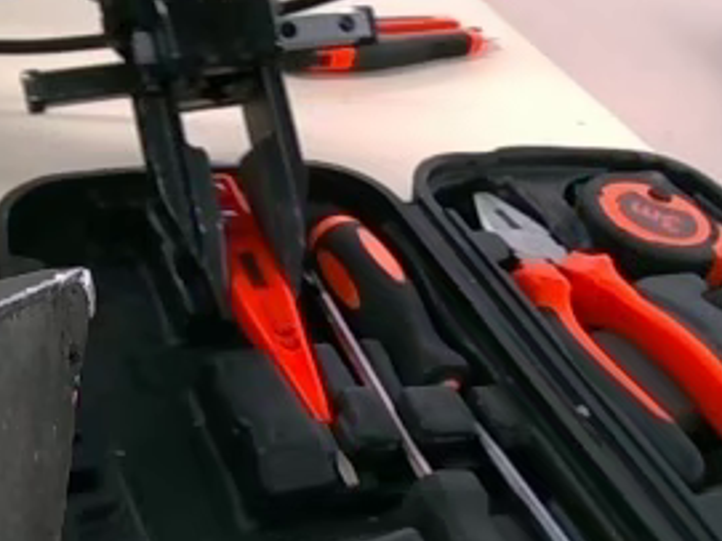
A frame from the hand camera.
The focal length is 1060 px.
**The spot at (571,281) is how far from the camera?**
Around 36.3 centimetres.

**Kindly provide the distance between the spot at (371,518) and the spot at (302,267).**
Around 9.3 centimetres.

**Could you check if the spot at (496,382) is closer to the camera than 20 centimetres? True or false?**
False.

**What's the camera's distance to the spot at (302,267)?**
Around 33.6 centimetres.

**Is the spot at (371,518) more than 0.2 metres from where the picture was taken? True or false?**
True.

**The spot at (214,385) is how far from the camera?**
Around 29.2 centimetres.

